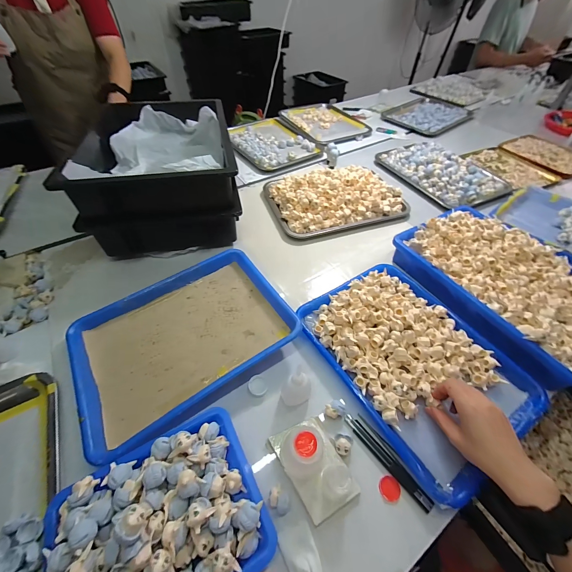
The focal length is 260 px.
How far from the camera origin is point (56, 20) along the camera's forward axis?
80.5 cm

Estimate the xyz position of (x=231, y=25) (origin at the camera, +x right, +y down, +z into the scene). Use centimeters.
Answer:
(-34.3, -164.8, 165.6)

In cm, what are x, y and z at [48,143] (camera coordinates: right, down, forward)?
(-103.5, -61.9, 114.0)

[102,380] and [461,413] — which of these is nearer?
[461,413]

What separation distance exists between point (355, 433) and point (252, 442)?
14.4cm

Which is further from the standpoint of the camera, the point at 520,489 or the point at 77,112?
the point at 77,112

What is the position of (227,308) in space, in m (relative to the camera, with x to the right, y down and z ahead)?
(-0.108, 0.042, 0.480)

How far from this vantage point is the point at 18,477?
12.88 inches

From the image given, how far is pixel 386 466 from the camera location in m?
0.34

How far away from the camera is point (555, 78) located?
134.7 cm

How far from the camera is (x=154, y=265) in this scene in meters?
0.61

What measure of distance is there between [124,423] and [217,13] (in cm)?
220.5

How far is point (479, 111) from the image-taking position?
3.893 ft

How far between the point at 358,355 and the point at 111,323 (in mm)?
427

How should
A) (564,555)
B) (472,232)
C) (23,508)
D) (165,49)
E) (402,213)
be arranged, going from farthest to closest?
1. (165,49)
2. (402,213)
3. (472,232)
4. (23,508)
5. (564,555)

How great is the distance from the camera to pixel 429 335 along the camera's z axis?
1.431 feet

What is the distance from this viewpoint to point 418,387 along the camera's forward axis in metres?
0.38

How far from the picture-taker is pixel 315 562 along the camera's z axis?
11.24 inches

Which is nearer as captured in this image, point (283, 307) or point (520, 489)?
point (520, 489)

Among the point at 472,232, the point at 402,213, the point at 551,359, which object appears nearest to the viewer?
the point at 551,359

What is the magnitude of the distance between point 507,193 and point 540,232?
6.18 inches

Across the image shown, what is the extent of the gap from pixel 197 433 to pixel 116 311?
26.8 centimetres

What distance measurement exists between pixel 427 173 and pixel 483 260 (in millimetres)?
382
